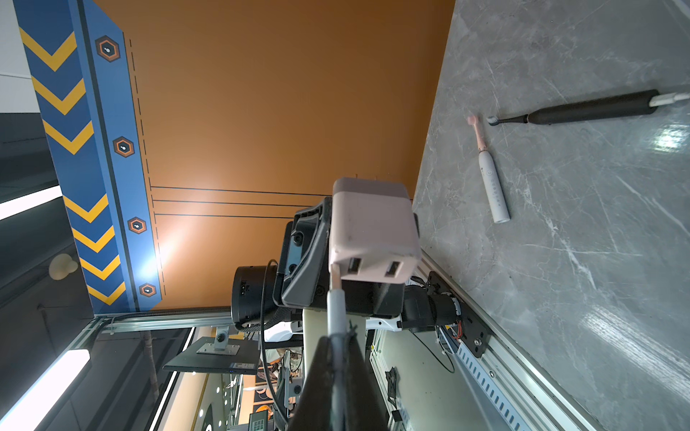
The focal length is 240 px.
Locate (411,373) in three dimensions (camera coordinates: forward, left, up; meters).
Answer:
(0.751, -0.201, -0.447)

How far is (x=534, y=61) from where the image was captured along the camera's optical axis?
407mm

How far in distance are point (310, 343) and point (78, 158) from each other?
75.6 centimetres

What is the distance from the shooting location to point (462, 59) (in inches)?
22.42

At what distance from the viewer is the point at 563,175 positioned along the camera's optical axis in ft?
1.20

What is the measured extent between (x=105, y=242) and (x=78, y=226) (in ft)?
0.22

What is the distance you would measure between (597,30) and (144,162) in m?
0.90

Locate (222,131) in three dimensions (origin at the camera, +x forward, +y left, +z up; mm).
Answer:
(615, 317, 203)

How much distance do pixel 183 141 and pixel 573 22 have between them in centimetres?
78.7

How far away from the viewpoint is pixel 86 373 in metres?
0.57

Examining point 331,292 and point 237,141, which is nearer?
point 331,292

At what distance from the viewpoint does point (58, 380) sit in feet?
1.70

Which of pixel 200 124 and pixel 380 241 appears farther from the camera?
pixel 200 124

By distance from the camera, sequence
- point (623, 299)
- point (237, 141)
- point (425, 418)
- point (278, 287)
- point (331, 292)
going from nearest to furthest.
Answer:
1. point (331, 292)
2. point (278, 287)
3. point (623, 299)
4. point (237, 141)
5. point (425, 418)

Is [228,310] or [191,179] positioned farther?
[228,310]

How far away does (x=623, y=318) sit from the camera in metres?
0.30

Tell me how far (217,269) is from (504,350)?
2.465ft

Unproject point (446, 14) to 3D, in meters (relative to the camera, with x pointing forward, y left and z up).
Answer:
(0.641, -0.267, 0.498)

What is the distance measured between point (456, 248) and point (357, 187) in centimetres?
52.7

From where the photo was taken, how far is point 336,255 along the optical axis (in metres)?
0.10

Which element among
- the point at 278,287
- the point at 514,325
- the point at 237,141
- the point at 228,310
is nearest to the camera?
the point at 278,287

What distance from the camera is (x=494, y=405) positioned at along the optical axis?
472 mm

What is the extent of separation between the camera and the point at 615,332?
1.016ft
